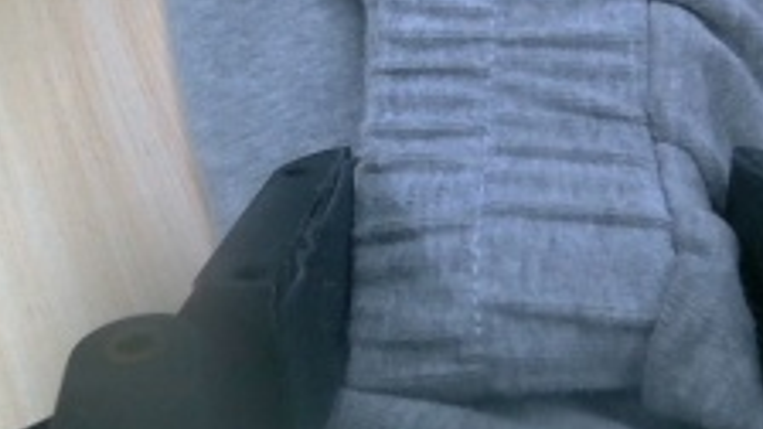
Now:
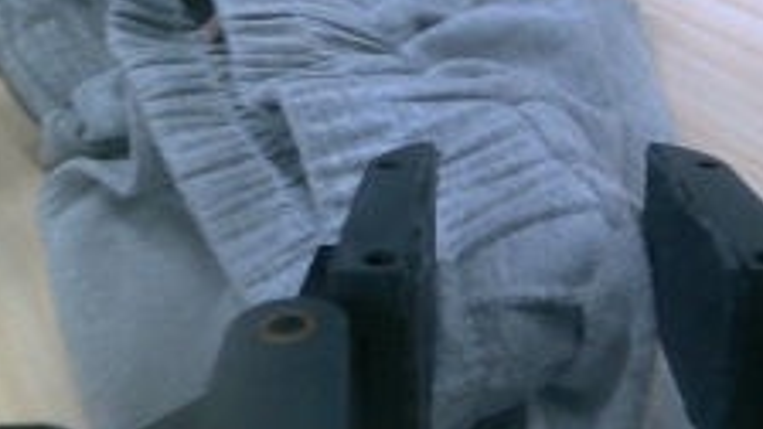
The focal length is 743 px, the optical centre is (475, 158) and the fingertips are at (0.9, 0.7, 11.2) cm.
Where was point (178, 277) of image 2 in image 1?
[344, 52]
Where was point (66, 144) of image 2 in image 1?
out of view
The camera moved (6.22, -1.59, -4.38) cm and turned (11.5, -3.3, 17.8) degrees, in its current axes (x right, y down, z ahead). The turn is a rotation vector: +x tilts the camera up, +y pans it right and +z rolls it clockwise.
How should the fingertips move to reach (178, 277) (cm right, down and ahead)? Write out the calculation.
Same point in image 1: (344, 52)
Lens distortion: small
Corrected for the turn = (344, 52) rotated by (-11.5, 3.3, -17.8) degrees = (385, 238)
Shift in x = 385 - 178 = 207 px
Pixels from centre = 385 - 475 = -90 px
Depth = (focal length * move right - pixels from centre * move ahead) / shift = (743 * 6.22 - (-90) * (-4.38)) / 207 = (4621.46 - 394.2) / 207 = 4227.26 / 207 = 20.4 cm
Right of the camera = (x - centre x) * depth / focal length = (178 - 475) * 20.4 / 743 = -8.2 cm
Down from the camera = (y - centre y) * depth / focal length = (277 - 158) * 20.4 / 743 = 3.3 cm
From the fingertips = (right, down, depth) - fingertips = (-8.2, 3.3, 20.4) - (0.9, 0.7, 11.2) = (-9.1, 2.6, 9.2) cm
Between the fingers? no
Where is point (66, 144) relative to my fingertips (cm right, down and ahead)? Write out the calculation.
Same point in image 1: out of view, so can't triangulate
Estimated depth ~ 22.5 cm
Right of the camera = (x - centre x) * depth / focal length = (66 - 475) * 22.5 / 743 = -12.4 cm
Down from the camera = (y - centre y) * depth / focal length = (144 - 158) * 22.5 / 743 = -0.4 cm
From the fingertips = (right, down, depth) - fingertips = (-12.4, -0.4, 22.5) - (0.9, 0.7, 11.2) = (-13.3, -1.1, 11.3) cm
Between the fingers? no
